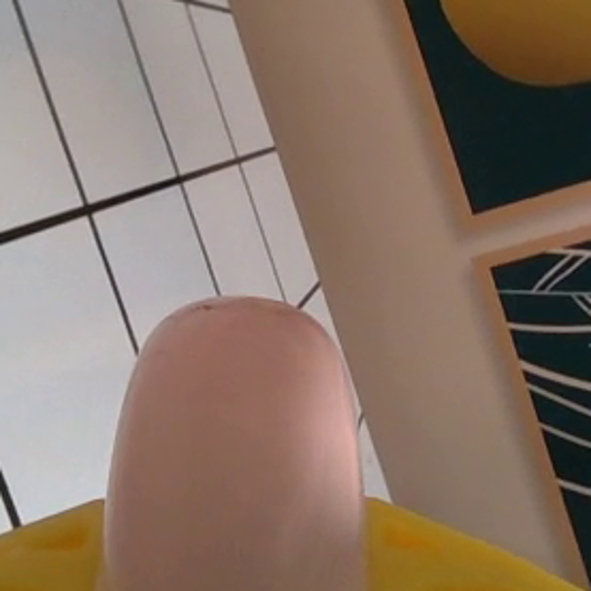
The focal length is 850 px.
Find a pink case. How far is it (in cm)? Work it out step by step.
Location: (233, 510)
Edges: (105, 520), (363, 520)
Apparent size = 363 − 105 = 258 px
Real size ≈ 1.9 cm
Depth = focal length × real size / apparent size = 850 × 1.9 / 258 = 6.3 cm
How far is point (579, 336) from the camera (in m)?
0.63
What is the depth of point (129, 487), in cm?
6.2
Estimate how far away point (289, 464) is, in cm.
6.1
